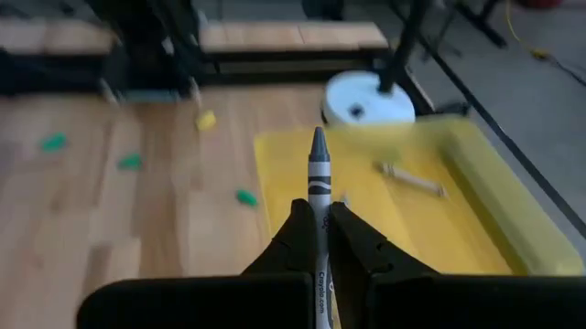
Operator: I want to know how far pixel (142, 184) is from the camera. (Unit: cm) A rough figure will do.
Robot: 32
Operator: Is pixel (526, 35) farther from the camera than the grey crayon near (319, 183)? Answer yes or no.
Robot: yes
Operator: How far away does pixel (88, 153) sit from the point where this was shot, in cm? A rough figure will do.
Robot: 33
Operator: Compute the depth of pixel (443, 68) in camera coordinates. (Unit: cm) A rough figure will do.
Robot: 215
